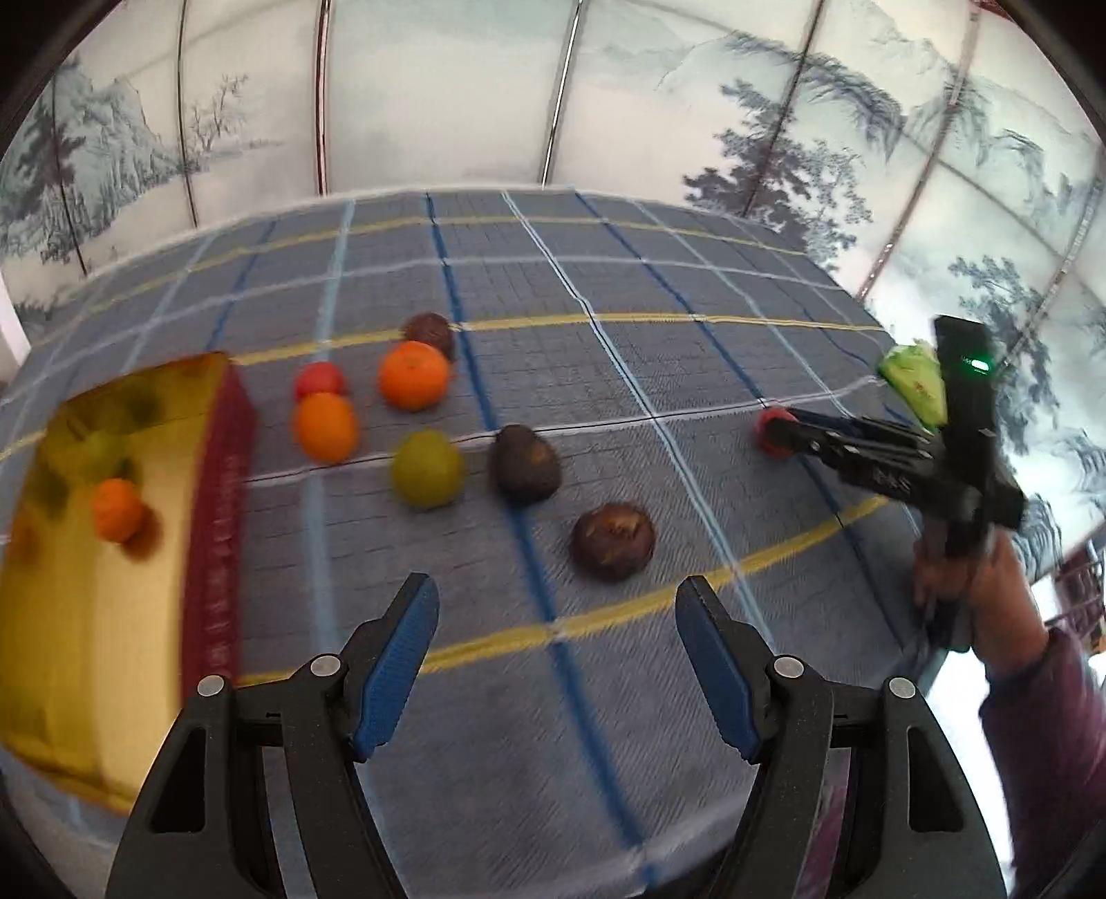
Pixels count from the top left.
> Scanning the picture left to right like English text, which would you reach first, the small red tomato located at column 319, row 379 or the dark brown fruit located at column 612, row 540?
The small red tomato
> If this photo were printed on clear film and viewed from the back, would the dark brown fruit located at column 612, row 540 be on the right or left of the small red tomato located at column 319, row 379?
Left
